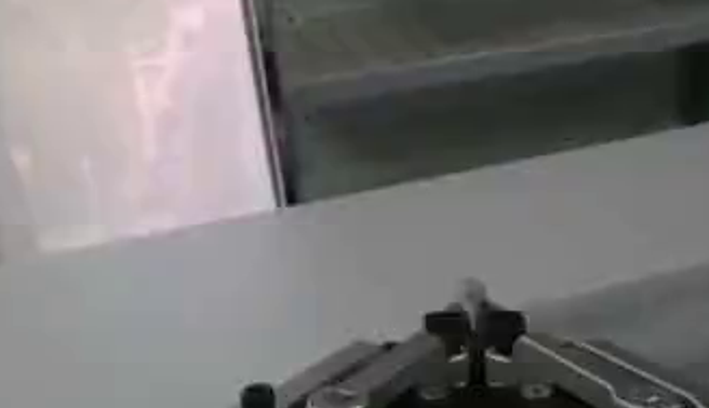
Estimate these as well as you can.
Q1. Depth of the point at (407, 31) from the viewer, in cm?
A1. 122

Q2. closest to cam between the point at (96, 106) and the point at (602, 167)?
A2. point at (602, 167)

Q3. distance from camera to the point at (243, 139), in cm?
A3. 165

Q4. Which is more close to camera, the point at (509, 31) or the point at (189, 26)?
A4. point at (509, 31)

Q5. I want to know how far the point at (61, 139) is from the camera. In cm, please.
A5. 162

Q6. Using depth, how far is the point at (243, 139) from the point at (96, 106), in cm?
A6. 32

